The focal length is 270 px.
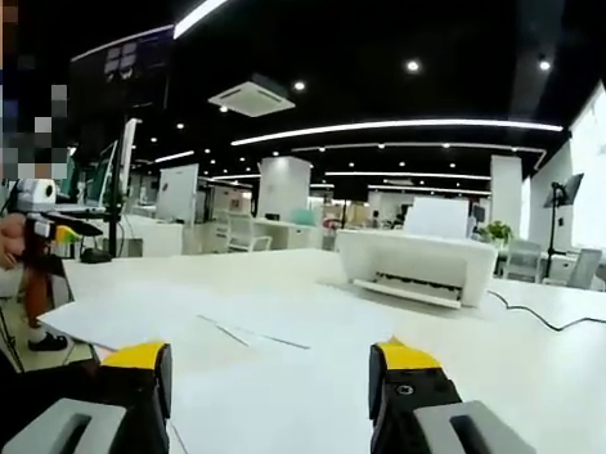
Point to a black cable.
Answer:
[582, 320]

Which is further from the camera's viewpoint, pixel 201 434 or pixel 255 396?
pixel 255 396

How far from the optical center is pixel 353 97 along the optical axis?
3.851 metres

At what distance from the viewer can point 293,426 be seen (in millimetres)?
183

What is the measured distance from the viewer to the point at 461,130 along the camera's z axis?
4349 mm

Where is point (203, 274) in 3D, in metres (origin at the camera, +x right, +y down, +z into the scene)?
(-0.256, 0.126, 0.667)

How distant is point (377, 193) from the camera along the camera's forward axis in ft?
18.046

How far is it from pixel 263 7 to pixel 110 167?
2.342 meters

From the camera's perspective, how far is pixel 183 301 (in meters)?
0.445

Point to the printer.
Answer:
(416, 264)

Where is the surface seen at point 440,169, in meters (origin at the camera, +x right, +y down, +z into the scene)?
(3.090, -1.257, 5.391)

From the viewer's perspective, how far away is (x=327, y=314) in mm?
479

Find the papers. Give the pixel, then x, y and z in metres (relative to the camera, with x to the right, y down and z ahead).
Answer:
[183,320], at (-0.179, 0.145, 0.366)

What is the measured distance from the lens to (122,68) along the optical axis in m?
0.742

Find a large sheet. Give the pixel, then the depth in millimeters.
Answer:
(272,437), 166 millimeters

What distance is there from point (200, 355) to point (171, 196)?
2.996 m

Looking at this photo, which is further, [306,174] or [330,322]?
[306,174]

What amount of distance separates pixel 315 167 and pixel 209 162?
2.215 meters

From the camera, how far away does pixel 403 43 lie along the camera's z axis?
2.401 metres

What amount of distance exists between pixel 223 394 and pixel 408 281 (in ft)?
1.929

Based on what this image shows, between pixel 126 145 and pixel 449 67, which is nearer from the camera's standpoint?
pixel 449 67
